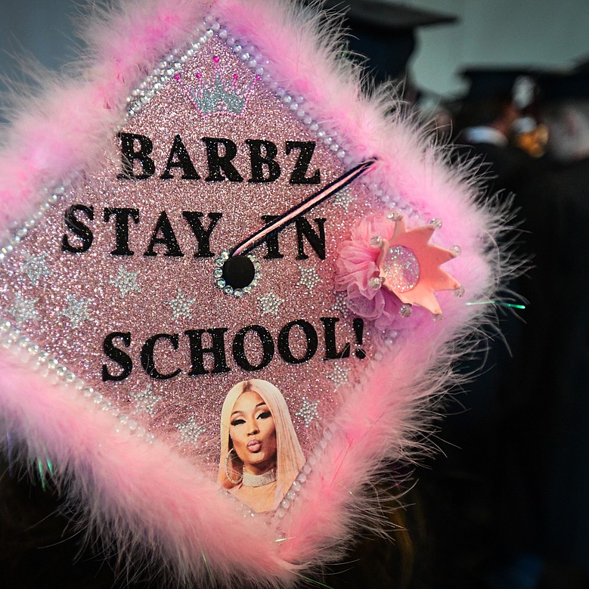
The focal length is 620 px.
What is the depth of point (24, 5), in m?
0.812
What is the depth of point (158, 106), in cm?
51.9
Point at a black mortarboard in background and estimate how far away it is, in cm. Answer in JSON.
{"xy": [584, 82], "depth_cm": 155.0}
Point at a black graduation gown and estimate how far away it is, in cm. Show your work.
Pixel: (566, 375)
Endpoints: (570, 562), (587, 159)
Size in the image = sqrt((587 - 570)**2 + (562 - 159)**2) = 403 px
True size ~ 86.4 cm
Distance = focal length * true size / size in the image = 620 * 86.4 / 403 = 132.9 cm
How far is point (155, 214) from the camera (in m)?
0.516
